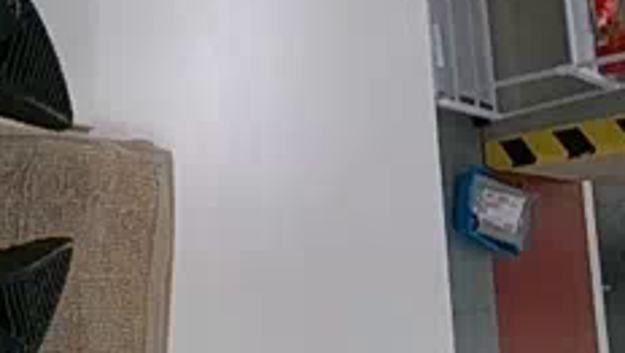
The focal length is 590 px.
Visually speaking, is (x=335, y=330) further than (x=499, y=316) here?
No

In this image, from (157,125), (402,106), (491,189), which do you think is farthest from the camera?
(491,189)

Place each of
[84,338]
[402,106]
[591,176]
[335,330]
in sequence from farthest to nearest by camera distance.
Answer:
[591,176], [402,106], [335,330], [84,338]

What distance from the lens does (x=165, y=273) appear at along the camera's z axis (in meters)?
0.263

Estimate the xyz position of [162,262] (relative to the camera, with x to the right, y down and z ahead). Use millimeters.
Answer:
(-68, 39, 262)

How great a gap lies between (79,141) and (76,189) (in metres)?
0.021

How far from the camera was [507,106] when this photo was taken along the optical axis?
204.5cm

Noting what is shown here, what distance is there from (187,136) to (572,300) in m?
2.561

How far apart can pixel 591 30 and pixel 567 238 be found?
119.0 centimetres

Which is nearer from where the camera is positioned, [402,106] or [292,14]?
[292,14]

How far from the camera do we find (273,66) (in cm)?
33.6

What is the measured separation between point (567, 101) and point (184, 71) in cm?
181.3

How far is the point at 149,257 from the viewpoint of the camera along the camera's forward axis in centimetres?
25.9

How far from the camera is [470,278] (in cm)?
197.9

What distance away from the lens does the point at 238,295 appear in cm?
30.0

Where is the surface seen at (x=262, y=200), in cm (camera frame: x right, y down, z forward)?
(-2.8, 1.3, 31.9)

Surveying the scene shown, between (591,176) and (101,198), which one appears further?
(591,176)

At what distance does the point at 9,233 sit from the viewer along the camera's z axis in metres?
0.222

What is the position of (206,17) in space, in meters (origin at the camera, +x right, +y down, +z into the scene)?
(-0.057, -0.084, 0.306)

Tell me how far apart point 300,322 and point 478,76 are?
1.817 meters

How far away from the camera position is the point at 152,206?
260 mm

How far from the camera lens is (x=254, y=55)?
32.7cm

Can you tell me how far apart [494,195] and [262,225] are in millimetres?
1719
